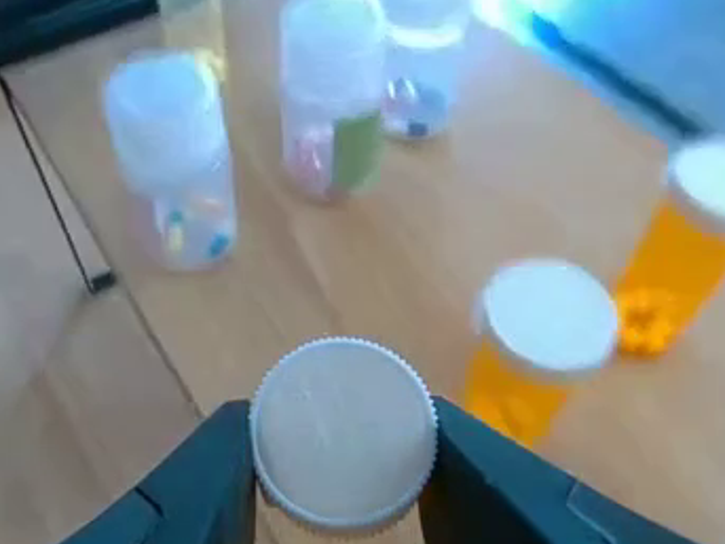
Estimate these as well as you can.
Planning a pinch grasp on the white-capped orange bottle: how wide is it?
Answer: 25 mm
